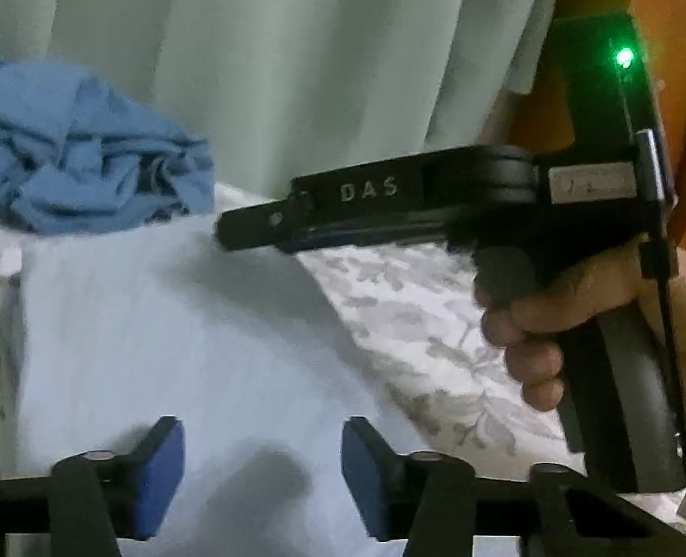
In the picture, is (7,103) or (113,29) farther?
(113,29)

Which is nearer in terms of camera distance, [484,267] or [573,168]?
[573,168]

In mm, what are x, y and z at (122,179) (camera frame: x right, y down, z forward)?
(-182, -85, 442)

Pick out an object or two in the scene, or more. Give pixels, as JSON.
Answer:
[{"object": "pale blue garment", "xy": [150, 331]}]

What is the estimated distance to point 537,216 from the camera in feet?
0.62

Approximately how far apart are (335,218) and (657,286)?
0.12 meters

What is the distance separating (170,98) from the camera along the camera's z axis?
1.690 ft

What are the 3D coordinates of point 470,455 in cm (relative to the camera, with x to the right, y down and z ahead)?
(6.5, 8.6, 26.4)

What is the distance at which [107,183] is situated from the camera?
0.42 meters

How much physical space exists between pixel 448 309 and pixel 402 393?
0.528 feet

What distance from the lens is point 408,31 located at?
0.54m

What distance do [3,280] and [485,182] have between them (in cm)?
25.9

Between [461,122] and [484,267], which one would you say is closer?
[484,267]

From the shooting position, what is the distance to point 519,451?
281 millimetres

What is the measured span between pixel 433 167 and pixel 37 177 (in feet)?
0.93

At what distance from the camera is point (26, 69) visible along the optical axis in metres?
0.39

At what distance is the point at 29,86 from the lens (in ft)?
1.22

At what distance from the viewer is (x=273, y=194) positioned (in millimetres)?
611
